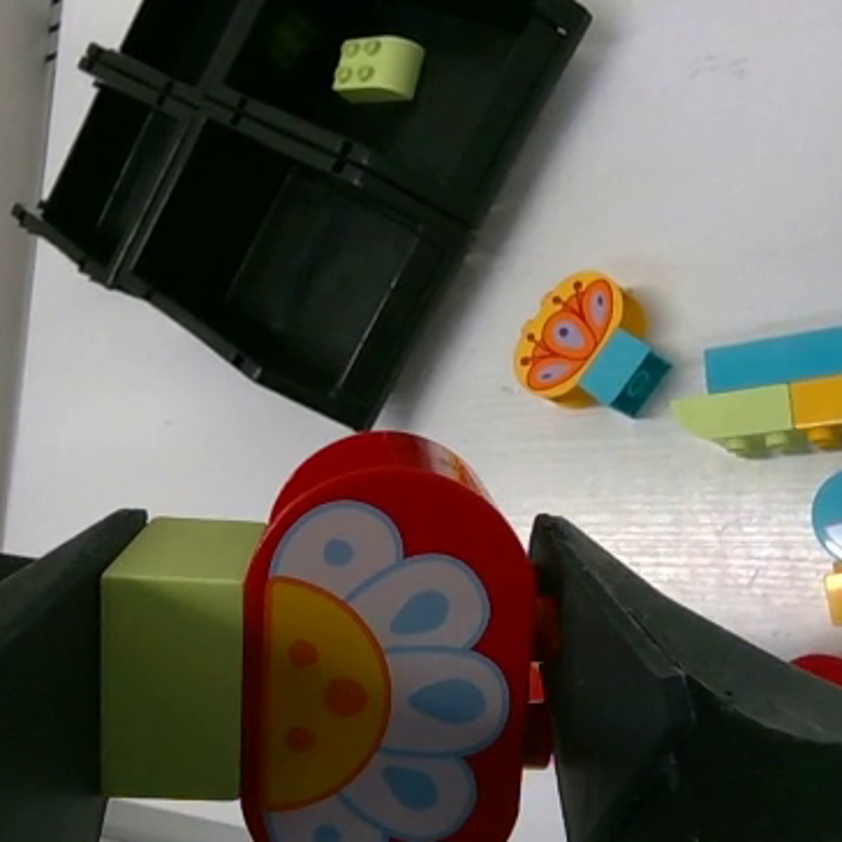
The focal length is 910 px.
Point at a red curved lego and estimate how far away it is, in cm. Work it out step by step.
Pixel: (392, 579)
Edges: (246, 671), (528, 671)
Size in the image = 528 - 246 = 282 px
True size ≈ 3.7 cm
Distance from the camera = focal length × true size / size in the image = 910 × 3.7 / 282 = 11.9 cm
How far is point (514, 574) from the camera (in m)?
0.119
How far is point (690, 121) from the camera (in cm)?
43.4
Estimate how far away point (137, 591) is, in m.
0.120
